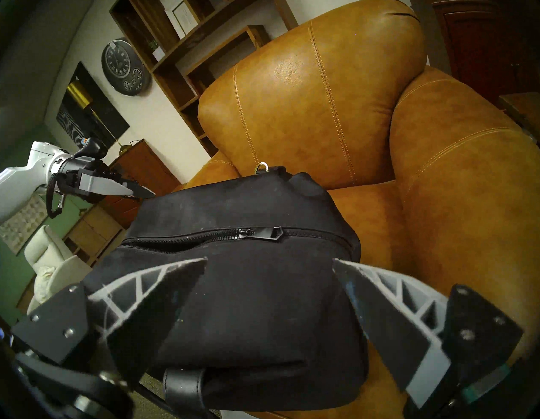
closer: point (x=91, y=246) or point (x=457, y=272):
Point (x=457, y=272)
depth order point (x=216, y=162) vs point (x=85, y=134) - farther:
Point (x=85, y=134)
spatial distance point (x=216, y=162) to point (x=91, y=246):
142.8 inches
